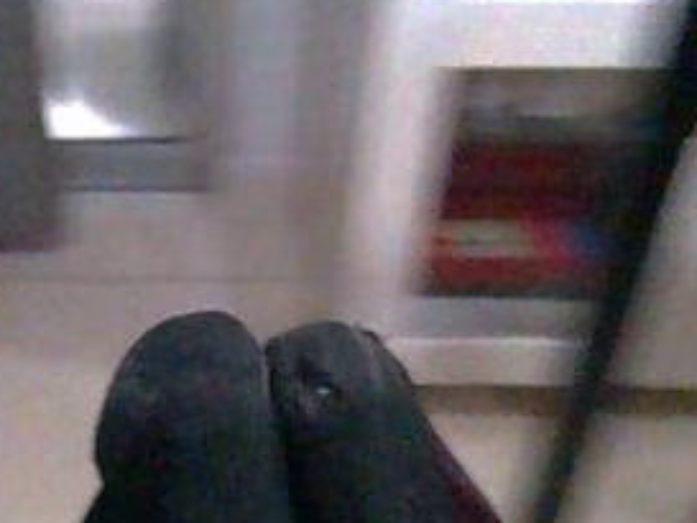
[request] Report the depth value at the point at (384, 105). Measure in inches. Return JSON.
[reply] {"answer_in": 35.1}
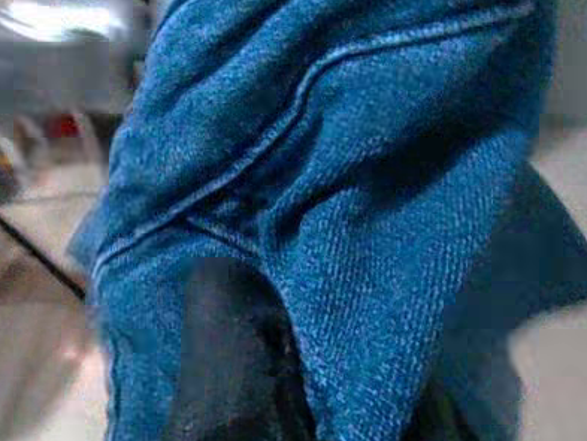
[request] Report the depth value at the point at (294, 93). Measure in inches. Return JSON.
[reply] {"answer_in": 3.7}
